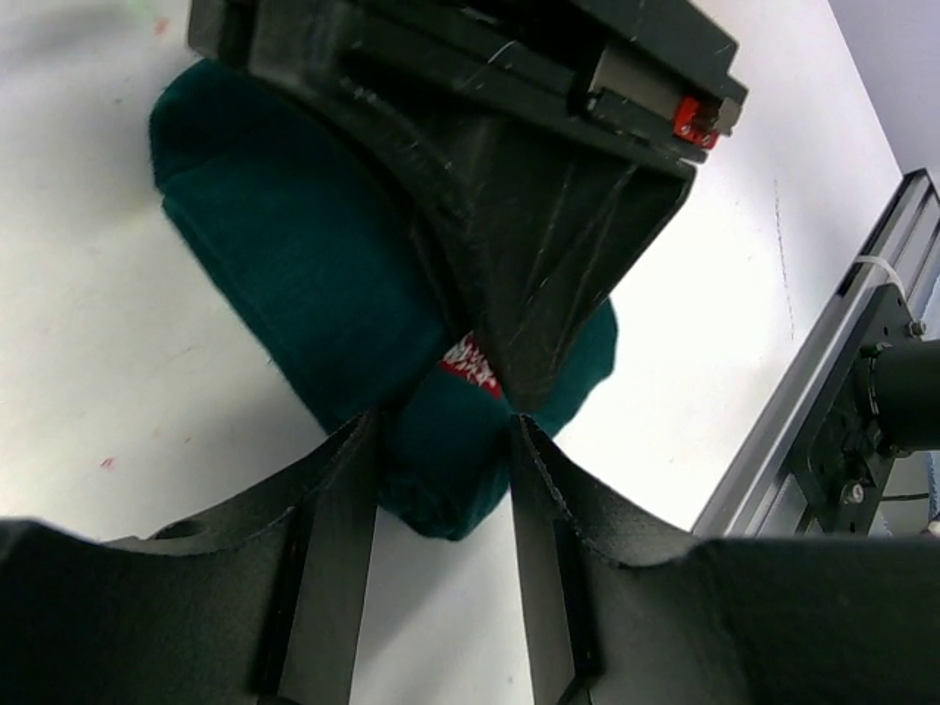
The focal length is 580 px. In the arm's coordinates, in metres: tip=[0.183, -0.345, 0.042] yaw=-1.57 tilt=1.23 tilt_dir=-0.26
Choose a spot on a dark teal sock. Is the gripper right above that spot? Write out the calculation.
Dark teal sock: pixel (291, 231)
Going straight down, the gripper lands at: (444, 424)
Offset right in the picture ~ -0.038 m
Offset up in the picture ~ 0.054 m
Picture right, in the arm's axes = (cos(yaw), sin(yaw)) = (cos(-1.57), sin(-1.57)) = (0.001, -1.000)
Picture up, in the arm's axes = (-sin(yaw), cos(yaw)) = (1.000, 0.001)
Move = offset right * picture right + offset up * picture up = -0.038 * (0.001, -1.000) + 0.054 * (1.000, 0.001) = (0.054, 0.038) m
Target = tip + move = (0.183, -0.345) + (0.054, 0.038) = (0.237, -0.307) m
Length of the move = sqrt(0.054**2 + 0.038**2) = 0.066 m
Lined up (within 0.02 m)? 0.066 >= 0.02, so no
